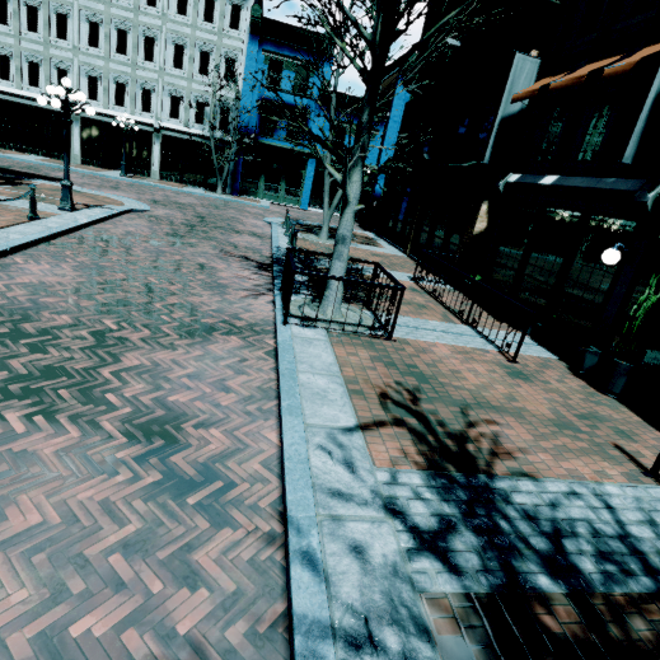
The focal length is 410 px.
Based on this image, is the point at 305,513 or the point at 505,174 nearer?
the point at 305,513

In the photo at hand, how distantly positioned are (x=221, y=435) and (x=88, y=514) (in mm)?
1381

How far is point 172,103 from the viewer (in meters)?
26.6

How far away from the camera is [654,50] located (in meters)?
7.30

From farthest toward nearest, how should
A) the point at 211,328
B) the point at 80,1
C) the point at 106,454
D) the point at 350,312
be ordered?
the point at 80,1
the point at 350,312
the point at 211,328
the point at 106,454

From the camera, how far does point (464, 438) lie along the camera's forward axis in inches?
196

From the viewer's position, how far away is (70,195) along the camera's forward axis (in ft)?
40.4

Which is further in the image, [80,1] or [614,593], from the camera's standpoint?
[80,1]

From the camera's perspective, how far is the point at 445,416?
5370 mm

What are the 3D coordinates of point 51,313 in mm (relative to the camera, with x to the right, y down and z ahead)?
(-4183, -257, 6141)

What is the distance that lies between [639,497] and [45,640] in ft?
17.8

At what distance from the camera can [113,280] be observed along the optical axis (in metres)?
8.00

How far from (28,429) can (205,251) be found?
28.3ft

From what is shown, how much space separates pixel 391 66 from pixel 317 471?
6.47 metres

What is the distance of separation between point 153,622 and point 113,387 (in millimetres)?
2813

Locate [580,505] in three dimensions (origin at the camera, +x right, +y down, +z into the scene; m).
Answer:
(2.55, 1.78, 4.19)

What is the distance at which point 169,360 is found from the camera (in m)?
5.54

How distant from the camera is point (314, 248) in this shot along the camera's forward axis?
15120 millimetres

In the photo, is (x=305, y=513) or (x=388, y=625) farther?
(x=305, y=513)

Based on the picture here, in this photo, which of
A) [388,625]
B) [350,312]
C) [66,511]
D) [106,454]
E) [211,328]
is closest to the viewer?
[388,625]

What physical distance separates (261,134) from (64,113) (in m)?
18.1

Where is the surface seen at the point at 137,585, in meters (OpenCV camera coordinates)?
(-1.26, 1.67, 2.75)

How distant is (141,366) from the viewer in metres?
5.25
